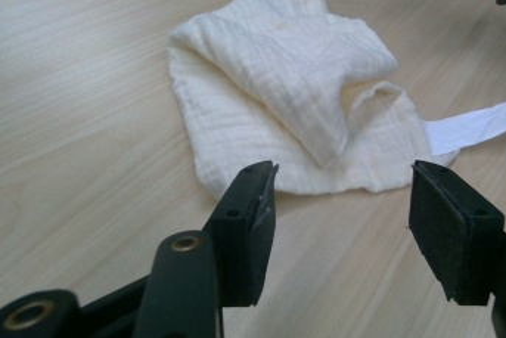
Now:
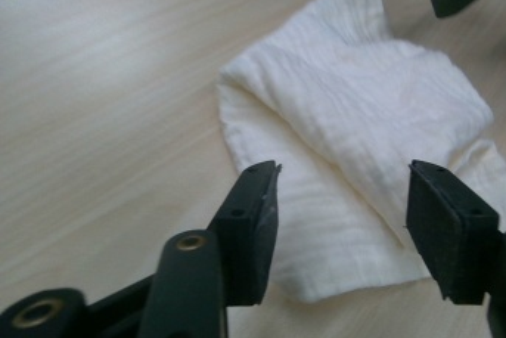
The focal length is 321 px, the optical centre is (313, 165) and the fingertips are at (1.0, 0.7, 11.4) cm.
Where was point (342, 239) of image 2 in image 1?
[263, 154]
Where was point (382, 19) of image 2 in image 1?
[319, 1]
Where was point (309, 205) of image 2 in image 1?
[237, 130]
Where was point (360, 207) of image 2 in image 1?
[283, 134]
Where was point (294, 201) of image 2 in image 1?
[224, 127]
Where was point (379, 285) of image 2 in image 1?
[296, 193]
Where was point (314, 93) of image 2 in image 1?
[242, 44]
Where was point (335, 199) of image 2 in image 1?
[260, 127]
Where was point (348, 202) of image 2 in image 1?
[272, 130]
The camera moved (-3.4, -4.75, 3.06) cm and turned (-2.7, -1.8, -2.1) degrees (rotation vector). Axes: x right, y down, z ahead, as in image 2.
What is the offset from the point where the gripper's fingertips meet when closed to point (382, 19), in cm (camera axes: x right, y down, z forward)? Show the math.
Match in image 1: (319, 1)
Lens distortion: small
Corrected for the turn = (319, 1) rotated by (2.7, 1.8, 2.1) degrees = (336, -18)
Parallax in x = 336 - 382 = -46 px
Pixels from centre = 336 - 313 = 23 px
Depth = (focal length · move right - pixels from centre · move ahead) / parallax = (321 · (-3.4) - 23 · 3.06) / (-46) = (-1091.4 - 70.38) / (-46) = -1161.78 / (-46) = 25.3 cm
Right of the camera = (x - centre x) · depth / focal length = (382 - 313) · 25.3 / 321 = 5.4 cm
Down from the camera = (y - centre y) · depth / focal length = (19 - 165) · 25.3 / 321 = -11.5 cm
Offset = (right, down, depth) - fingertips = (5.4, -11.5, 25.3) - (1.0, 0.7, 11.4) = (4.4, -12.2, 13.9) cm
Is that point where the fingertips would close? no
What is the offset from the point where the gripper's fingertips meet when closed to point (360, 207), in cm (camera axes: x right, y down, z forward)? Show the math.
Match in image 1: (283, 134)
Lens distortion: small
Corrected for the turn = (283, 134) rotated by (2.7, 1.8, 2.1) degrees = (294, 118)
Parallax in y = 118 - 207 = -89 px
Pixels from centre = 118 - 165 = -47 px
Depth = (focal length · move down - pixels from centre · move ahead) / parallax = (321 · (-4.75) - (-47) · 3.06) / (-89) = (-1524.75 - (-143.82)) / (-89) = -1380.93 / (-89) = 15.5 cm
Right of the camera = (x - centre x) · depth / focal length = (360 - 313) · 15.5 / 321 = 2.3 cm
Down from the camera = (y - centre y) · depth / focal length = (207 - 165) · 15.5 / 321 = 2.0 cm
Offset = (right, down, depth) - fingertips = (2.3, 2.0, 15.5) - (1.0, 0.7, 11.4) = (1.3, 1.3, 4.1) cm
Is that point where the fingertips would close? no
